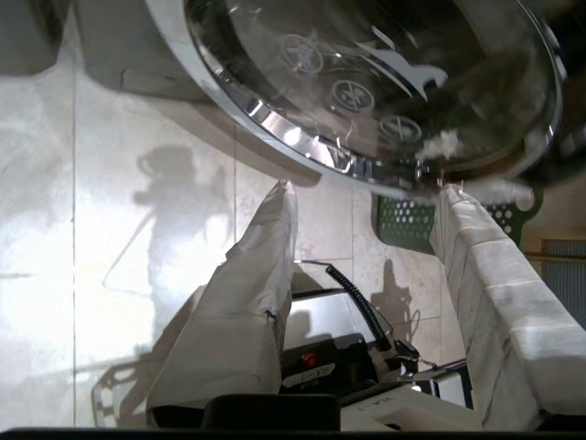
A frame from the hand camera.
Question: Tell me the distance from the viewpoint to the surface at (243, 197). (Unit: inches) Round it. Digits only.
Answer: 41

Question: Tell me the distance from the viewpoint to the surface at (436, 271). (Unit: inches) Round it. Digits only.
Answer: 50

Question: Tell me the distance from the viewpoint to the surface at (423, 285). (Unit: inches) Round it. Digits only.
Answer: 49

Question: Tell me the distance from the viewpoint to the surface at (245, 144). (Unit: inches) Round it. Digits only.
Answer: 41

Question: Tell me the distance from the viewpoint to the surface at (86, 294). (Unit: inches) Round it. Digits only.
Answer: 35

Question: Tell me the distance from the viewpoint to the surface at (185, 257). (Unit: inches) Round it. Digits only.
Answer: 38

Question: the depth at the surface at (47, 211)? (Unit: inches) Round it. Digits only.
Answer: 34

